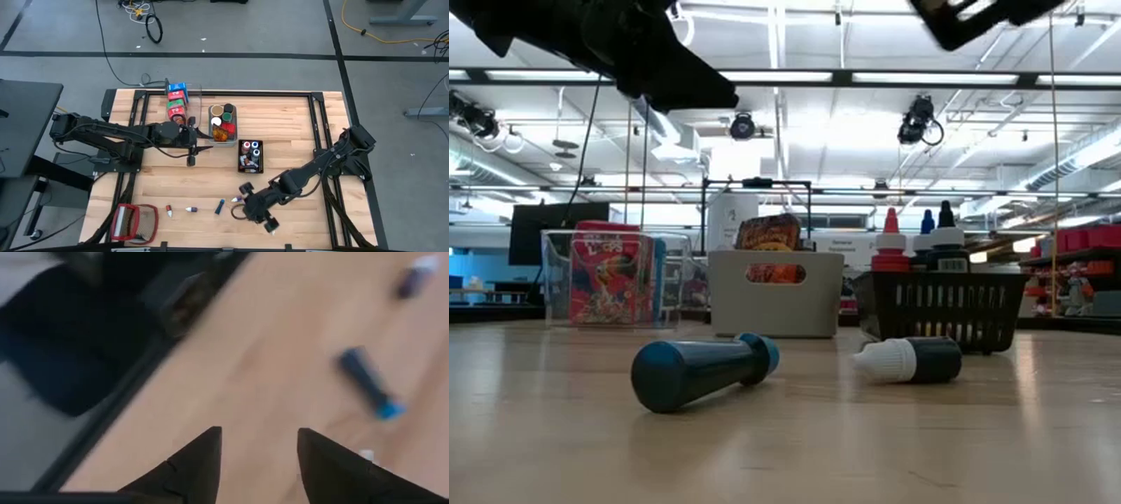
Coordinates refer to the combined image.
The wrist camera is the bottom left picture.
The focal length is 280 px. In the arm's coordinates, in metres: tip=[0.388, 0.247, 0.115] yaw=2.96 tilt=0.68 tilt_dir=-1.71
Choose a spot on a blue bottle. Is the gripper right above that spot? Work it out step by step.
Blue bottle: at (369, 387)
Where the gripper would land: (257, 459)
Gap right in the picture ≈ 0.091 m
Gap up in the picture ≈ 0.056 m
Picture right, in the arm's axes = (cos(yaw), sin(yaw)) = (cos(2.96), sin(2.96)) = (-0.984, 0.181)
Picture up, in the arm's axes = (-sin(yaw), cos(yaw)) = (-0.181, -0.984)
Move = gap right × picture right + gap up × picture up = 0.091 × (-0.984, 0.181) + 0.056 × (-0.181, -0.984) = (-0.100, -0.039) m
Target = tip + move = (0.388, 0.247) + (-0.100, -0.039) = (0.288, 0.208) m
Distance to move = √((-0.100)² + (-0.039)²) = 0.107 m
Lined up (within 0.02 m)? 0.107 ≥ 0.02, so no
